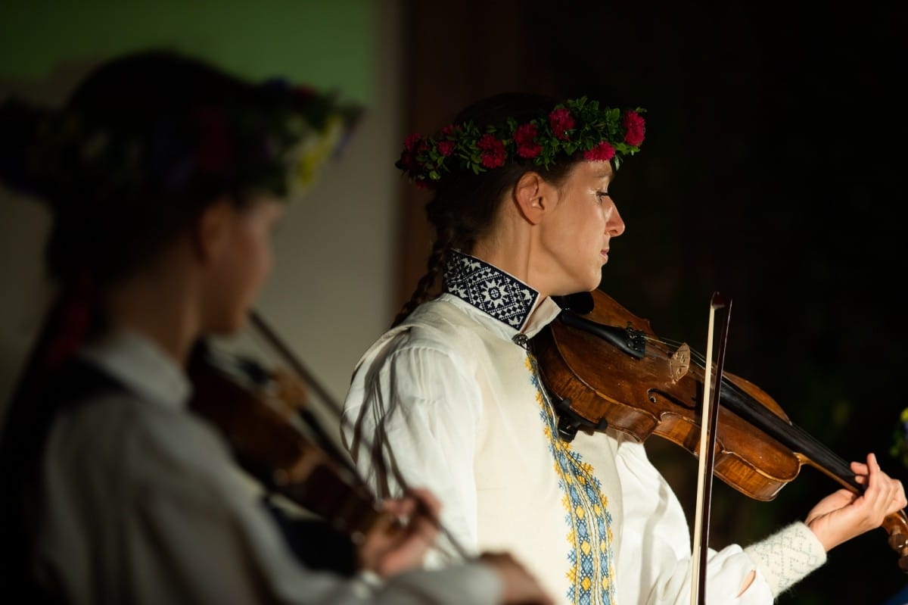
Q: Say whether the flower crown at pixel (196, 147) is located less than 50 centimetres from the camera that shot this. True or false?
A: False
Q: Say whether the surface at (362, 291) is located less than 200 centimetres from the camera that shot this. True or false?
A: False
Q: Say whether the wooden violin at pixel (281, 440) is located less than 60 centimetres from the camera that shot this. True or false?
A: False
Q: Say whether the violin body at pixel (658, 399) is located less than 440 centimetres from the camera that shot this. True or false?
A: True
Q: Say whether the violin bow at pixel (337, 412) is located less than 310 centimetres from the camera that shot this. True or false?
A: True
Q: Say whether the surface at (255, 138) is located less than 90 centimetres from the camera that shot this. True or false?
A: False
